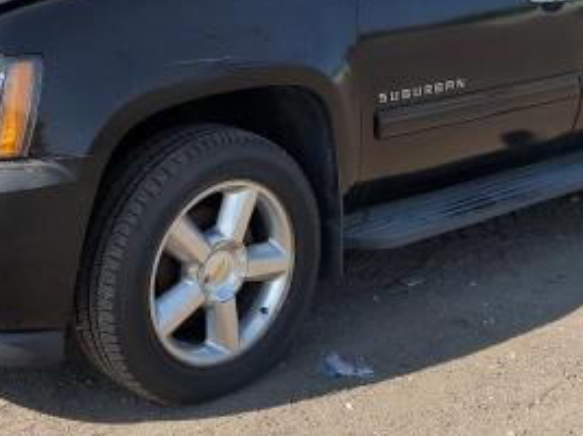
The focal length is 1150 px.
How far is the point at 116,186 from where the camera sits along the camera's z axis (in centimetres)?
326

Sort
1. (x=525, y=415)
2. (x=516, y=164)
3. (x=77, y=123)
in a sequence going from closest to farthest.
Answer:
(x=77, y=123), (x=525, y=415), (x=516, y=164)

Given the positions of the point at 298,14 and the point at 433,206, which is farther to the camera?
the point at 433,206

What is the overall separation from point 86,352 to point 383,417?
3.02 ft

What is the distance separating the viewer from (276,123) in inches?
148

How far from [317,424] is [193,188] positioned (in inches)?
31.9

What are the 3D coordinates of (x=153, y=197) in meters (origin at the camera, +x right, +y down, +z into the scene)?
(-0.39, -0.06, 3.24)

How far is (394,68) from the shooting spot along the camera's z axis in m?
3.85

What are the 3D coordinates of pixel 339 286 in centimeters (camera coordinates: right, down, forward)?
(19, 27, 460)

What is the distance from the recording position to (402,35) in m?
3.86

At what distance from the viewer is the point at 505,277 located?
4743 millimetres

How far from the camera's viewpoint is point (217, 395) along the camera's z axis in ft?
11.8

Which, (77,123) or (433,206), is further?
(433,206)

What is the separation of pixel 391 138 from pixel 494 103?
561mm

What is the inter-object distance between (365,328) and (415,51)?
1.03 m

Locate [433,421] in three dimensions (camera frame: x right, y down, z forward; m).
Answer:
(0.43, 0.62, 3.54)

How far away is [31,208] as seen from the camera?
3006mm

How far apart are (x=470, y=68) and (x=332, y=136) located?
70 cm

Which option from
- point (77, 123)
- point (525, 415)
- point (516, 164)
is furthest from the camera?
point (516, 164)

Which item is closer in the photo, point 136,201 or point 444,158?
point 136,201

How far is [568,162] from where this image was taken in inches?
190

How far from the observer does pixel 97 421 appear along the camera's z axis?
347 centimetres

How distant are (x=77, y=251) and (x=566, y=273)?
2.42 meters
